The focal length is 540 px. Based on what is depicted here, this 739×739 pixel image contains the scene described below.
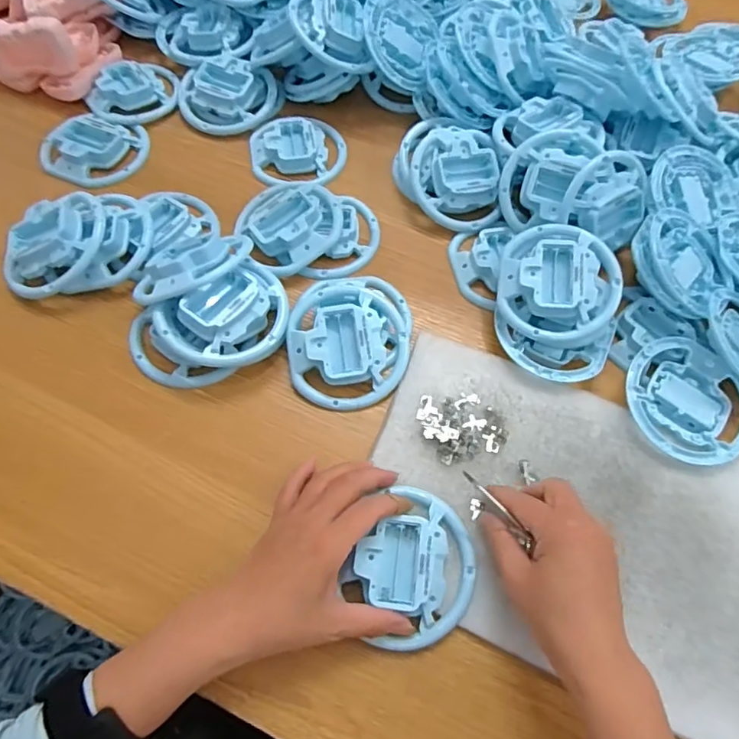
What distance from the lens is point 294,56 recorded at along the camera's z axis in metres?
0.572

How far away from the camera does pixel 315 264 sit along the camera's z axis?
0.499 meters

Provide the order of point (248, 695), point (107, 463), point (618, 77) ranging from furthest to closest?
point (618, 77) > point (107, 463) > point (248, 695)

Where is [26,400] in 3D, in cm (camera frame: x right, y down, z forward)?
(-28.2, 2.5, 45.5)

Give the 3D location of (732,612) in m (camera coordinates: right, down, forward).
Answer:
(0.255, 0.170, 0.376)

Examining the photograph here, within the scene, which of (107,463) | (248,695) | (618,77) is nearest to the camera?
(248,695)

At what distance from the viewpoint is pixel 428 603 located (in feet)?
1.190

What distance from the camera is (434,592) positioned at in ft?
1.204

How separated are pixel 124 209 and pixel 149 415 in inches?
7.51

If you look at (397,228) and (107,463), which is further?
(397,228)

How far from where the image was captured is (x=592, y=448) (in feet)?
1.402

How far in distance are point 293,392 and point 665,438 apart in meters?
0.302

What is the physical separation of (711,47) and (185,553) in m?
0.789

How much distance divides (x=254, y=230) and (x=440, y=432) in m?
0.247

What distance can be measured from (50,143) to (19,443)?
0.314 metres

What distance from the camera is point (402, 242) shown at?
52.4 cm

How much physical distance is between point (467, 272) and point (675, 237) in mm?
192

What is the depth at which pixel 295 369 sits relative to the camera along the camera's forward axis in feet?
1.448

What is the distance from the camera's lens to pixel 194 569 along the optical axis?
1.283 ft

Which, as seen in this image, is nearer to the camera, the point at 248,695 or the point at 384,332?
the point at 248,695

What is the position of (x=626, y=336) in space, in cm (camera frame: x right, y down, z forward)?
(22.7, -3.0, 46.9)

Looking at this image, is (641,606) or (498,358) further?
(498,358)

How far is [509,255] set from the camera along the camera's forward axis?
1.517ft
